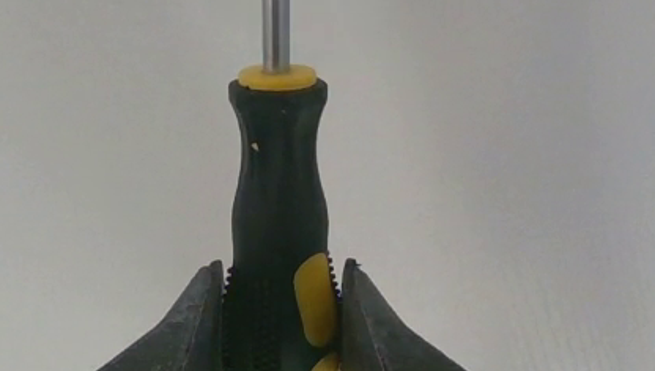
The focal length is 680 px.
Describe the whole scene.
A tool that looks like a screwdriver, with a dark handle, yellow accents and a metal shaft, stands upright in the view against a plain, light grey surface. Two dark gripper fingers reach in from the bottom edge, one on each side of the handle. Nothing else is on the surface in view.
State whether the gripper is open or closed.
Closed around the handle
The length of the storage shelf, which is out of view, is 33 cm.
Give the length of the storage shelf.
33 cm
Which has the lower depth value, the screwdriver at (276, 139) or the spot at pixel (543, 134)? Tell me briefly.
The screwdriver at (276, 139), I think.
